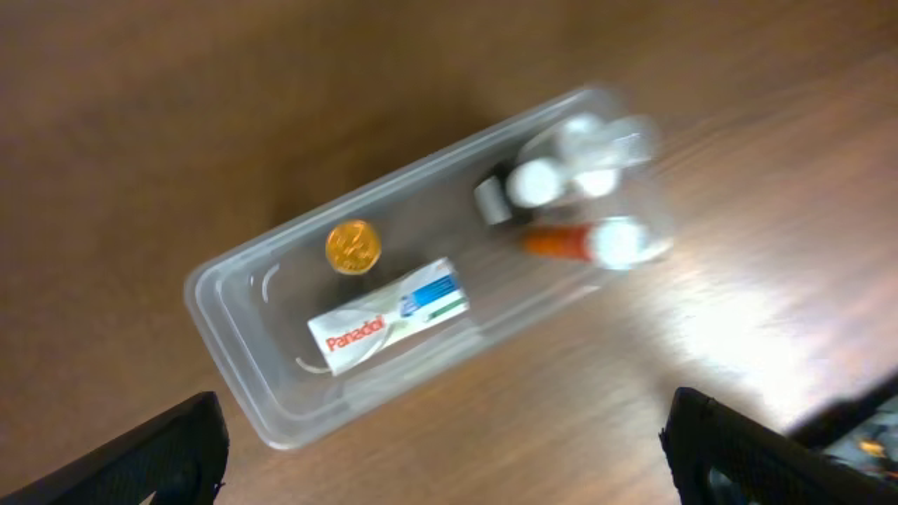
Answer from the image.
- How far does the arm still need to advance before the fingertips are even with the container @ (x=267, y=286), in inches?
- approximately 10.1 in
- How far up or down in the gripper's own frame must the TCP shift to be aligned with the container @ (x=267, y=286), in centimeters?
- 12.0 cm down
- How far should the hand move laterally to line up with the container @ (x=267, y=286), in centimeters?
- 15.3 cm to the left
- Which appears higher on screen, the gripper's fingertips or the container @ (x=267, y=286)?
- the container @ (x=267, y=286)
